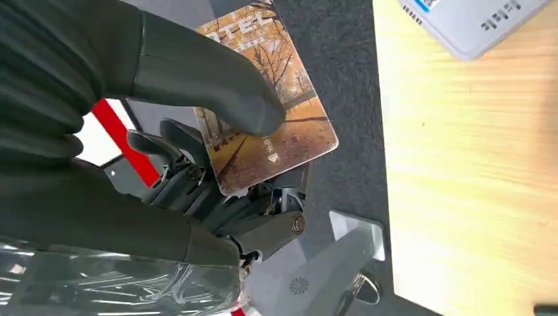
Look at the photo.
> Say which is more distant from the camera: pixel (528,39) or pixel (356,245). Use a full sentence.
Looking at pixel (528,39) and pixel (356,245), the one further back is pixel (356,245).
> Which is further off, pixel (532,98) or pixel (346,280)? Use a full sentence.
Between pixel (532,98) and pixel (346,280), the greater distance from the camera belongs to pixel (346,280).
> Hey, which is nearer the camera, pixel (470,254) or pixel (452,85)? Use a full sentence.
Of pixel (470,254) and pixel (452,85), nearest the camera position is pixel (452,85).
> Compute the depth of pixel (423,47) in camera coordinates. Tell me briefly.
The photo places pixel (423,47) at a depth of 27.8 cm.
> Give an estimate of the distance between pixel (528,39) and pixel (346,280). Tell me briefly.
The straight-line distance between pixel (528,39) and pixel (346,280) is 148.3 cm.
